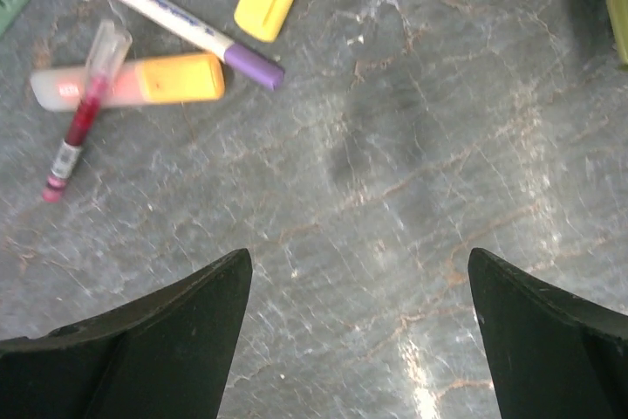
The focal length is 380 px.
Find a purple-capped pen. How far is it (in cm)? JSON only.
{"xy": [223, 43], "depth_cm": 19.8}
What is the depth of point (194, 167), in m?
0.237
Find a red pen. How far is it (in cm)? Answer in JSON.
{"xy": [112, 39], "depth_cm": 18.7}
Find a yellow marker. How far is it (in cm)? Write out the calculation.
Pixel: (262, 24)
Endpoints: (235, 20), (283, 20)
Size in the image = 283 − 235 = 48 px
Real size ≈ 2.4 cm
Depth = focal length × real size / size in the image = 380 × 2.4 / 48 = 19.0 cm
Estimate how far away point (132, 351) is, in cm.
7.2
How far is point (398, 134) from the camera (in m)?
0.213
